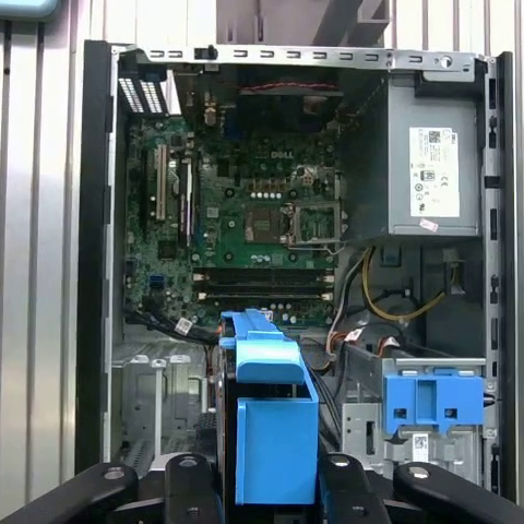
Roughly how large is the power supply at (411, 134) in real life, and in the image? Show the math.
True size ≈ 14.0 cm
Endpoints: (410, 74), (415, 236)
Size in the image = √((415 − 410)² + (236 − 74)²) = 162 px
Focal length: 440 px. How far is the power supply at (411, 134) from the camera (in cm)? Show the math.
Distance from the camera = focal length × true size ÷ size in the image = 440 × 14.0 ÷ 162 = 38.0 cm
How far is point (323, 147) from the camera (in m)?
0.512
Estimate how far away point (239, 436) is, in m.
0.108
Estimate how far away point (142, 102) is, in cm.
46.7
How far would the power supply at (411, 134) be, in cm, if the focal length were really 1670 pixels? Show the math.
Distance from the camera = focal length × true size ÷ size in the image = 1670 × 14.0 ÷ 162 = 144.3 cm
